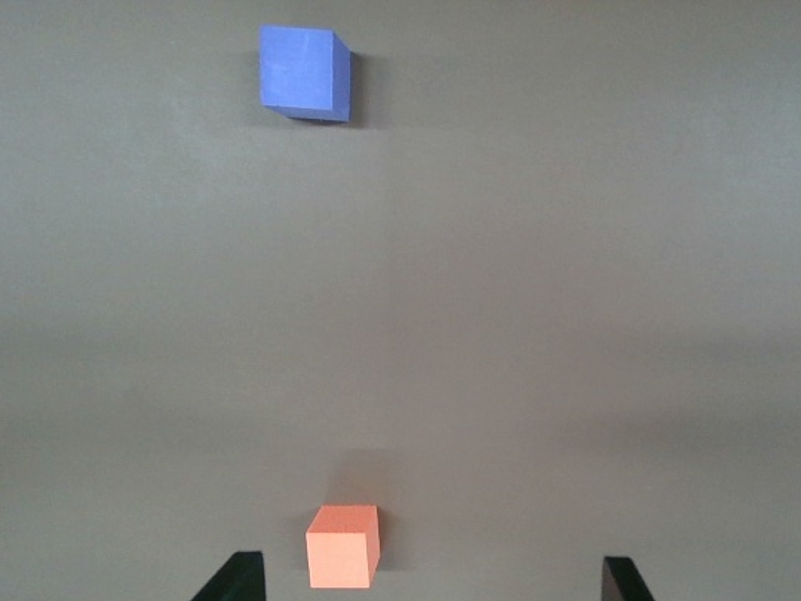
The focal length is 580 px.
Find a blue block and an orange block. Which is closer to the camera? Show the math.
Blue block: pixel (303, 60), depth ≈ 45.8 cm
Orange block: pixel (343, 540), depth ≈ 56.8 cm
Compare the depths: 45.8 < 56.8
Closer: blue block
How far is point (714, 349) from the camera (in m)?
0.57
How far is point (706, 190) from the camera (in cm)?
53.5
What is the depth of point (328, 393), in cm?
58.8
